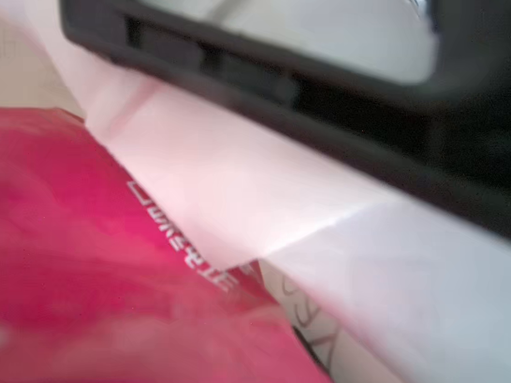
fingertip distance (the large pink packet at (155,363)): 5.1 centimetres.
